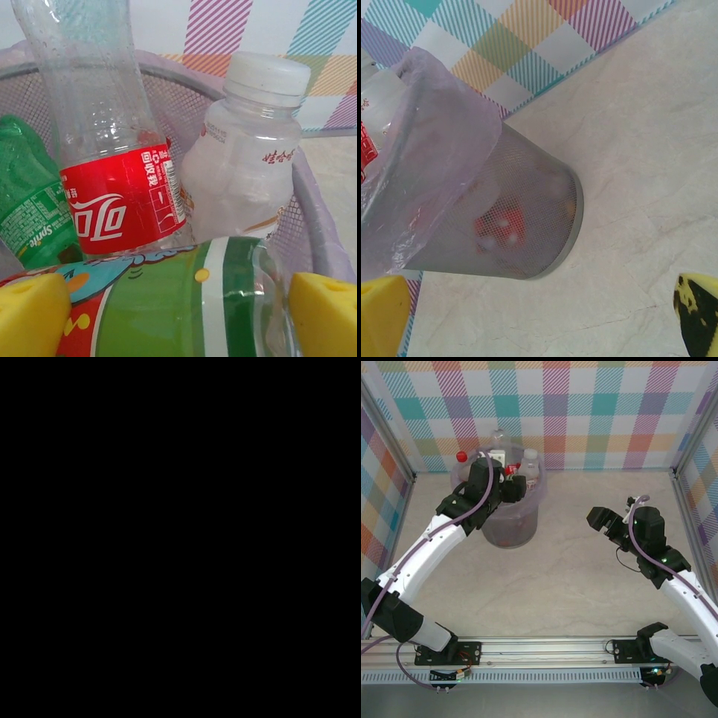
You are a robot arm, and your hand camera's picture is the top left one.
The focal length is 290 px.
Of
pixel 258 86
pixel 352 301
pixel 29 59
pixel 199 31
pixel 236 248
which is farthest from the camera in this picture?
pixel 199 31

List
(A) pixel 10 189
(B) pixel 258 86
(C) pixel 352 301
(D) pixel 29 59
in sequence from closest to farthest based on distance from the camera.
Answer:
(C) pixel 352 301, (B) pixel 258 86, (A) pixel 10 189, (D) pixel 29 59

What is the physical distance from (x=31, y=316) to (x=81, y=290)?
0.083ft

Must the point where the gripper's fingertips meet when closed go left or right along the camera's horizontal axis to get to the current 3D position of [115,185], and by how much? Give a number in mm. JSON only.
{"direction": "left", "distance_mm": 29}

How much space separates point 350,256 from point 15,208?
487 millimetres

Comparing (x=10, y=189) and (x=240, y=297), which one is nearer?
(x=240, y=297)

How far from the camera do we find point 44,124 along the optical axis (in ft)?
0.805

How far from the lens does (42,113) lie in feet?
0.780

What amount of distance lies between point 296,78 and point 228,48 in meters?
0.355

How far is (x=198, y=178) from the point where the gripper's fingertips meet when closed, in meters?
0.070

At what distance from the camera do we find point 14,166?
18.5 cm

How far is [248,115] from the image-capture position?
14.1 cm

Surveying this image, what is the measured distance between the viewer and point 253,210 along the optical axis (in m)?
0.140

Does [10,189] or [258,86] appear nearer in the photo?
[258,86]

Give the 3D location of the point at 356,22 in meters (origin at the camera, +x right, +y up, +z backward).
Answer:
(0.281, 0.246, -0.461)

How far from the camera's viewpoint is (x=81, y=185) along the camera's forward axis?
0.141 meters

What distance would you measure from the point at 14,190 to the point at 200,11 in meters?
0.347

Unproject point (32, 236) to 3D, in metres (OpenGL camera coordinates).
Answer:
(-0.087, -0.034, -0.172)

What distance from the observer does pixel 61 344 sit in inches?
3.42

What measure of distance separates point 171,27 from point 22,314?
41.7 centimetres

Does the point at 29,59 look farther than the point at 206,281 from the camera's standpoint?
Yes

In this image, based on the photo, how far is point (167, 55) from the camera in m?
0.440

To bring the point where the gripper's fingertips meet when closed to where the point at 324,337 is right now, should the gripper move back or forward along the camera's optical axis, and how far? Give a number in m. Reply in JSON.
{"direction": "back", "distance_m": 0.019}

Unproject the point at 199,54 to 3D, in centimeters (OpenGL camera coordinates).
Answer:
(3.3, 19.1, -45.0)

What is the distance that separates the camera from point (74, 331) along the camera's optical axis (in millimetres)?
88

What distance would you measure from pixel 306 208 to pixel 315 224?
11 millimetres

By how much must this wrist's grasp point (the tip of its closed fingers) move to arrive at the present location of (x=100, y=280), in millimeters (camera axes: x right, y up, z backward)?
(-26, 1, -5)
